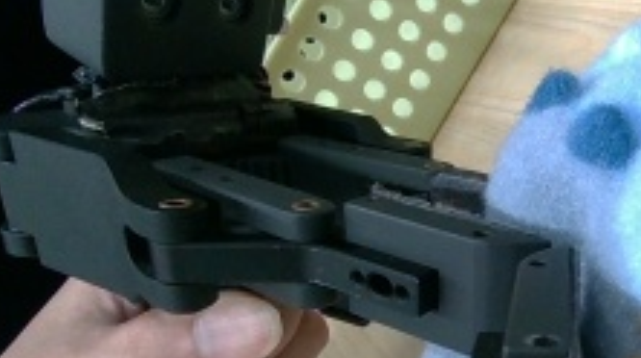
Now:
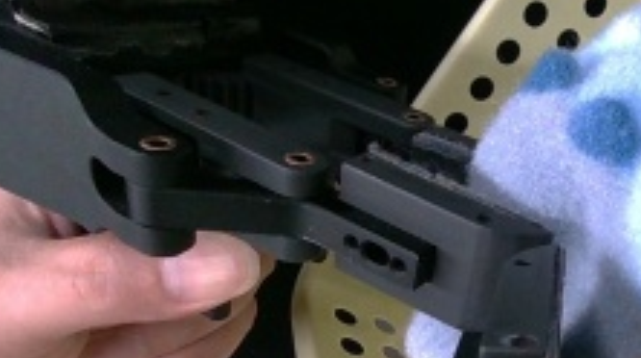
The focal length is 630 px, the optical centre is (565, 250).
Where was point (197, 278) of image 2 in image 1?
moved
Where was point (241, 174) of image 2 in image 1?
moved
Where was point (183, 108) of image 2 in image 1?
moved
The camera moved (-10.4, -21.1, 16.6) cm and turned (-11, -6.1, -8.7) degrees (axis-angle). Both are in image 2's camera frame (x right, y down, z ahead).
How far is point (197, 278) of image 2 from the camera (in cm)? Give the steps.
Same point in image 1: it moved, so can't triangulate
Depth ≈ 13.0 cm
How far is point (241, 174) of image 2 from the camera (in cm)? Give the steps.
Same point in image 1: it moved, so can't triangulate
Depth ≈ 11.5 cm
